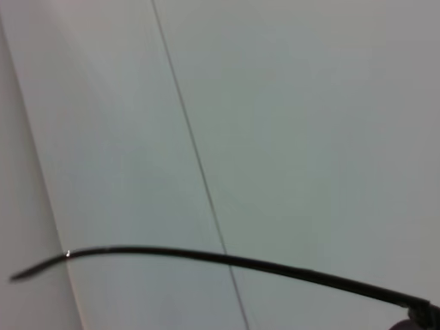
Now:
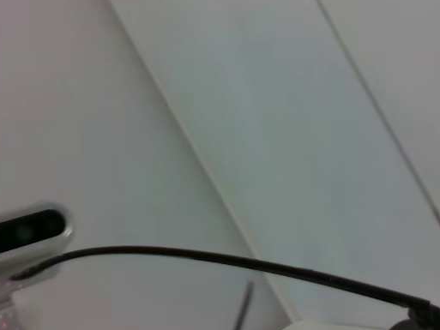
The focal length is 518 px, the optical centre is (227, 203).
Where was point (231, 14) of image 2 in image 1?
[133, 176]
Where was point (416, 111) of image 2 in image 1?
[265, 307]
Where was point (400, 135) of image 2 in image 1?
[251, 322]
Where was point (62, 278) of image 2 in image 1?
out of view
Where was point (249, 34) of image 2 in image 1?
[144, 198]
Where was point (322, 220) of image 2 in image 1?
out of view
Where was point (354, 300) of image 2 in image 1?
out of view
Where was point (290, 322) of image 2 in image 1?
out of view
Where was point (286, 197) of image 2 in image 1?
out of view
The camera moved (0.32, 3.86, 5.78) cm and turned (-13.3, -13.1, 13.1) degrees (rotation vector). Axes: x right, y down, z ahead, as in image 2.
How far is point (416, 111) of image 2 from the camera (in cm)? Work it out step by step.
In image 1: (265, 307)
Lens distortion: small
With the camera's turn undone = (265, 307) rotated by (13.3, 13.1, -13.1) degrees = (396, 162)
Shift in y = 162 - 111 = 51 px
Pixels from centre = 162 - 203 = -41 px
Depth = (focal length * move down - pixels from centre * move ahead) / shift = (518 * 3.86 - (-41) * 5.78) / 51 = (1999.48 - (-236.98)) / 51 = 2236.46 / 51 = 43.9 cm
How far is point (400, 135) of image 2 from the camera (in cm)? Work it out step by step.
In image 1: (251, 322)
Lens distortion: small
With the camera's turn undone = (251, 322) rotated by (13.3, 13.1, -13.1) degrees = (384, 180)
Shift in y = 180 - 135 = 45 px
Pixels from centre = 180 - 203 = -23 px
Depth = (focal length * move down - pixels from centre * move ahead) / shift = (518 * 3.86 - (-23) * 5.78) / 45 = (1999.48 - (-132.94)) / 45 = 2132.42 / 45 = 47.4 cm
